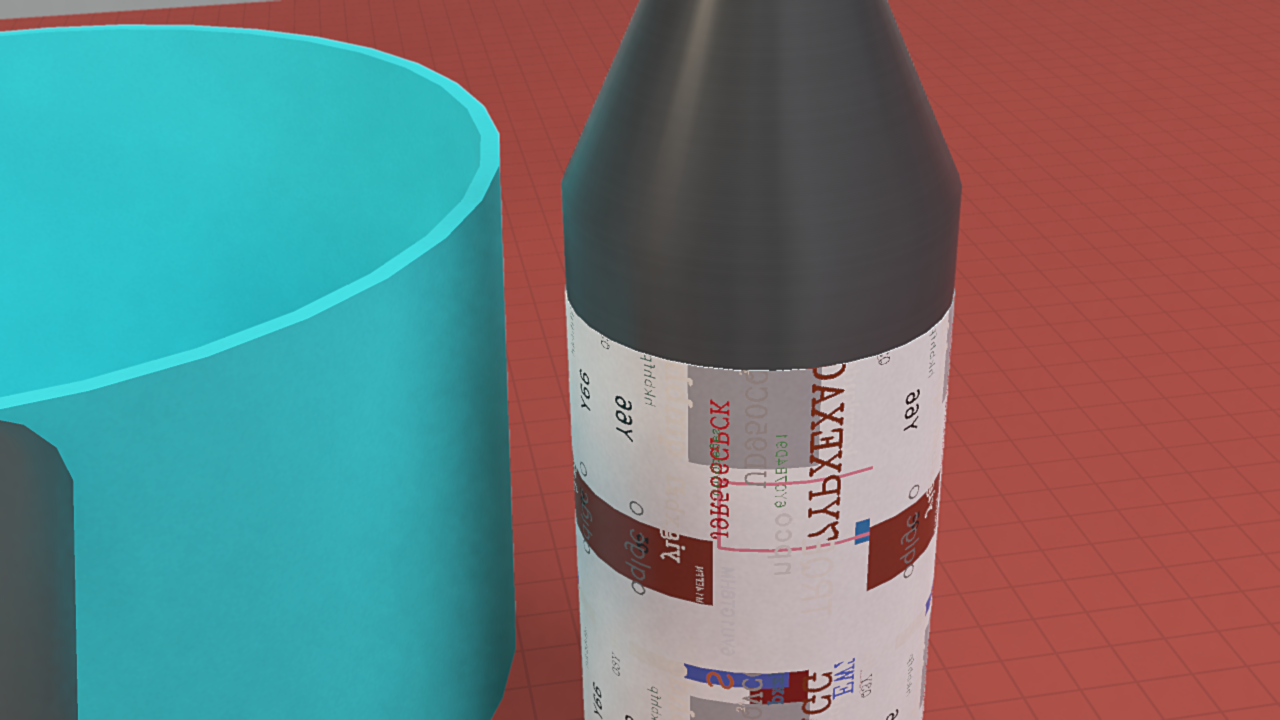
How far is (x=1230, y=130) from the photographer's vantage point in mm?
543

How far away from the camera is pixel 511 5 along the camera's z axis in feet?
2.296

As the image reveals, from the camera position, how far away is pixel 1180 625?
304mm

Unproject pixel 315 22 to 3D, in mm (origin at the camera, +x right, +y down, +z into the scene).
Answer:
(-136, -141, 682)

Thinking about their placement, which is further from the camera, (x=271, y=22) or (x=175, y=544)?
(x=271, y=22)

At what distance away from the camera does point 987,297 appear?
1.417 ft

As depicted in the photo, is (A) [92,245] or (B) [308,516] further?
(A) [92,245]

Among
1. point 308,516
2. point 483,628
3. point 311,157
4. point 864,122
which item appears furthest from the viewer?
point 311,157

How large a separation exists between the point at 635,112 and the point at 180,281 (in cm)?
18.4

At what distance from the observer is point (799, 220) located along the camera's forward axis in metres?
0.196

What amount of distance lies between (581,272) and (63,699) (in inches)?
3.74

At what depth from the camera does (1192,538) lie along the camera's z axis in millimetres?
330

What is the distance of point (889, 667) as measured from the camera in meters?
0.233

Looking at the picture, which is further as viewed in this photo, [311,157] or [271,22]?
[271,22]

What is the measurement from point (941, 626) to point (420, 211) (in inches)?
5.00

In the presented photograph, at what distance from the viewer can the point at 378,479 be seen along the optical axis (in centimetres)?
23.1

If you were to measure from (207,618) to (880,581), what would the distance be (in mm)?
91

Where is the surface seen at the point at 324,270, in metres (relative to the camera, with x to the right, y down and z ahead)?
(-0.067, -0.019, 0.344)

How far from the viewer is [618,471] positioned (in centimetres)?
21.9

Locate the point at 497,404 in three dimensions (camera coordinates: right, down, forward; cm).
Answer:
(-2.3, 0.7, 26.8)

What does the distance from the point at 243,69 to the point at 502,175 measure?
0.628ft

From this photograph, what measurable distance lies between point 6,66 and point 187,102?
36mm

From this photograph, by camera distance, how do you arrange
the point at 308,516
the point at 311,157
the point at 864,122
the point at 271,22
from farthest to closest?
the point at 271,22
the point at 311,157
the point at 308,516
the point at 864,122
